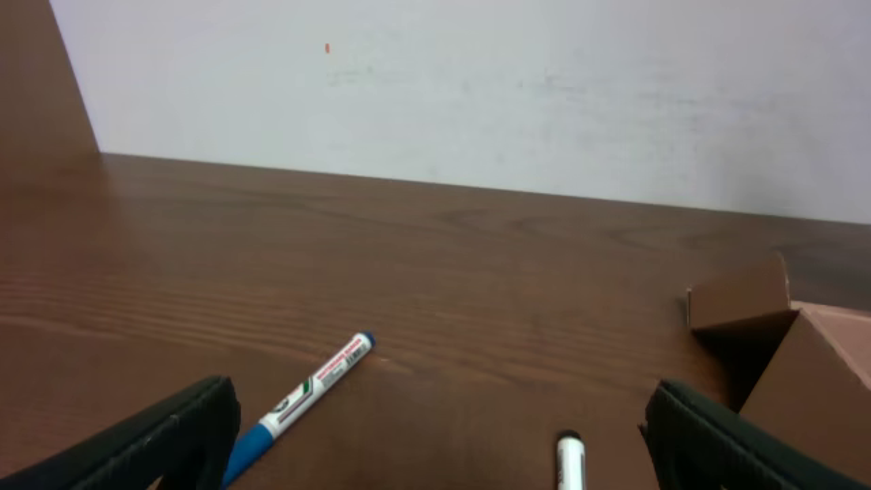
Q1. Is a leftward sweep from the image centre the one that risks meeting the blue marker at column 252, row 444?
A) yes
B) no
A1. A

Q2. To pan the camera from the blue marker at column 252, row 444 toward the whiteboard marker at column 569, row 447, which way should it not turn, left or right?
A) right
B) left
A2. B

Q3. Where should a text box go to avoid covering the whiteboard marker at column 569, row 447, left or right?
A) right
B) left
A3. B

